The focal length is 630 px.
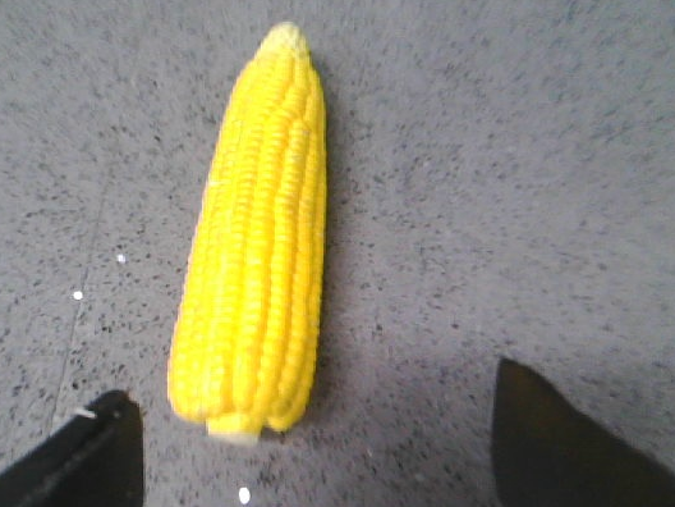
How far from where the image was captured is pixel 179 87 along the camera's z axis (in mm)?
308

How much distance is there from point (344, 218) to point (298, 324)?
7.5 centimetres

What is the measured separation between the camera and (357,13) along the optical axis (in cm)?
33.0

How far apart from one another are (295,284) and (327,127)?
0.348 ft

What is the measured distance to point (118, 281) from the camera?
26.2cm

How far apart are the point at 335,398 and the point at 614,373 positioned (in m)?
0.107

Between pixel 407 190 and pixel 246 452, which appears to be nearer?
pixel 246 452

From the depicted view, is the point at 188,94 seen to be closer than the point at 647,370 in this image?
No

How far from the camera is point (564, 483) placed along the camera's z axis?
3.59 inches

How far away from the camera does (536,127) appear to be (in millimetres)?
298

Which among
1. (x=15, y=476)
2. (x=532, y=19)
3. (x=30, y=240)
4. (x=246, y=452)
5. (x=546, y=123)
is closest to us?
(x=15, y=476)

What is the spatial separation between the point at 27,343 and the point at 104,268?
42mm

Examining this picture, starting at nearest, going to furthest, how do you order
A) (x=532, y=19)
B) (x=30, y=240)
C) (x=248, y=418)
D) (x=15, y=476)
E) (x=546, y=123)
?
1. (x=15, y=476)
2. (x=248, y=418)
3. (x=30, y=240)
4. (x=546, y=123)
5. (x=532, y=19)

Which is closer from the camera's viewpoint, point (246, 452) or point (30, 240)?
point (246, 452)

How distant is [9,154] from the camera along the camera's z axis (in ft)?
0.952

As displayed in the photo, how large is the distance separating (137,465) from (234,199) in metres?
0.132

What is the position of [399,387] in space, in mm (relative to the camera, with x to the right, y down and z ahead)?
(24, 52, 244)

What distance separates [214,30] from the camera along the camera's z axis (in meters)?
0.325

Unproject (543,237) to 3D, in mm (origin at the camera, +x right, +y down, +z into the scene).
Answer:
(87, -7, 273)

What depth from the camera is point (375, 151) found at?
29.2cm

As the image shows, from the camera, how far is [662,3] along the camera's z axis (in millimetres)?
333

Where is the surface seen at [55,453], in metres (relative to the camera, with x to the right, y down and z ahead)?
(-0.040, 0.028, 0.088)

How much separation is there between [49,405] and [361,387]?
121 mm
